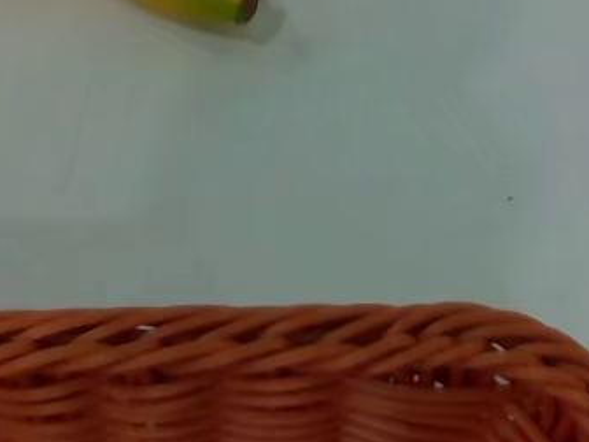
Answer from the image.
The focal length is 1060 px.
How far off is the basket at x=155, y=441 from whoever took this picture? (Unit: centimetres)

It's roughly 21.9 cm from the lens.

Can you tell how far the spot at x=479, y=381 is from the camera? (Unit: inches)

The depth is 8.1 in.

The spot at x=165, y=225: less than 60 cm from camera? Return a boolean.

True

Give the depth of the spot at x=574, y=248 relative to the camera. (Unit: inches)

Roughly 11.9 in.

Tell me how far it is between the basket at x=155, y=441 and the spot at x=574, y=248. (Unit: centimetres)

I'd say 14.1 cm.

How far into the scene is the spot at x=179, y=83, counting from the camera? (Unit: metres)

Around 0.320 m.

